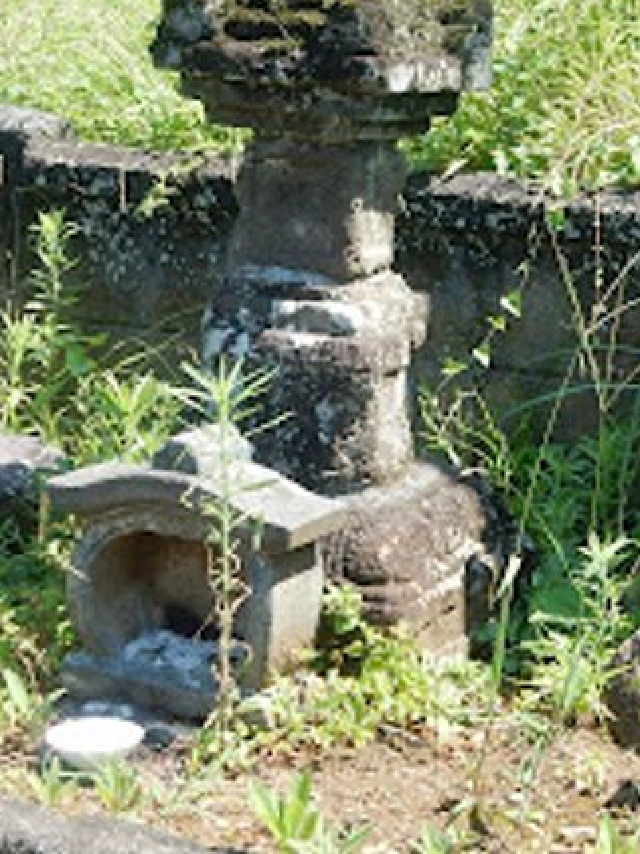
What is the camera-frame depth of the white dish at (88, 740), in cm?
486.7
